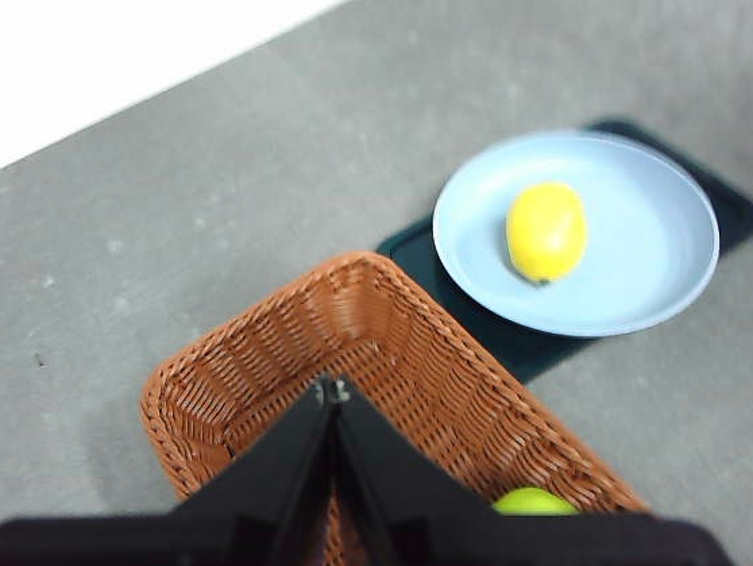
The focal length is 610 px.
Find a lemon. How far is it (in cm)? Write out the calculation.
Position in the image: (547, 230)
Opposite edges: (546, 183), (546, 280)
Apparent size = 280 - 183 = 97 px
Actual size ≈ 7.5 cm
Depth = focal length × actual size / apparent size = 610 × 7.5 / 97 = 47.2 cm
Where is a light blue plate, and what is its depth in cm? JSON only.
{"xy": [649, 261], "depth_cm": 46.7}
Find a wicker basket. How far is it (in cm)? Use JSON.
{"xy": [352, 318], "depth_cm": 46.0}
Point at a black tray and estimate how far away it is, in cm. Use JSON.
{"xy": [526, 351], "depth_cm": 44.0}
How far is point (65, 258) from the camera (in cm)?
57.9
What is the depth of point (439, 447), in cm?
40.0
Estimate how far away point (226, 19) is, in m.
0.714
